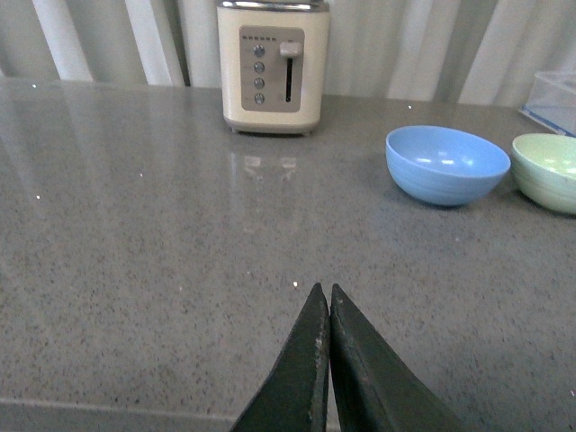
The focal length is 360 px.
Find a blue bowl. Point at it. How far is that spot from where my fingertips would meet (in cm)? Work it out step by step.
Where the fingertips would meet: pixel (319, 297), depth ≈ 10.2 cm
Blue bowl: pixel (447, 164), depth ≈ 44.9 cm
Ahead = object depth - fingertip depth = 44.9 - 10.2 = 34.7 cm
Right of the fingertips ≈ 19.2 cm
Down from the fingertips ≈ -9.3 cm
Distance = sqrt(ahead^2 + right^2 + down^2) = sqrt(34.7^2 + 19.2^2 + (-9.3)^2) = 40.7 cm
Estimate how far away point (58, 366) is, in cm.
22.7
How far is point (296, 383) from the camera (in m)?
0.064
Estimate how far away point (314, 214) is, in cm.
38.1
